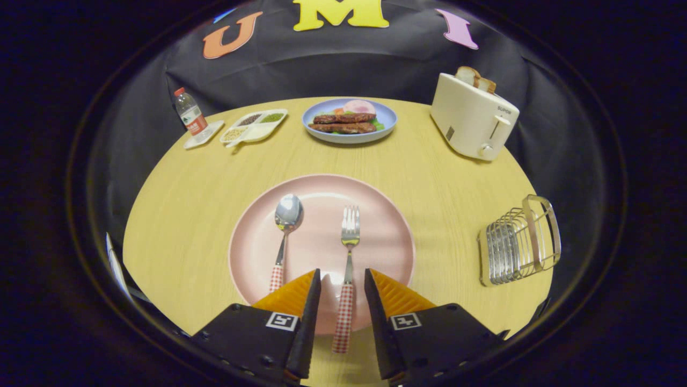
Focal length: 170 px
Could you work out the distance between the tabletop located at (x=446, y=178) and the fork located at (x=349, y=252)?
Estimated: 8.5 inches.
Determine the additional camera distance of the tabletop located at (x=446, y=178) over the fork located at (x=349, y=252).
3.3 inches behind.
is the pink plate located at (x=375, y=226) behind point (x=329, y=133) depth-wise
no
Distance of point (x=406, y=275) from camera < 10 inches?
yes
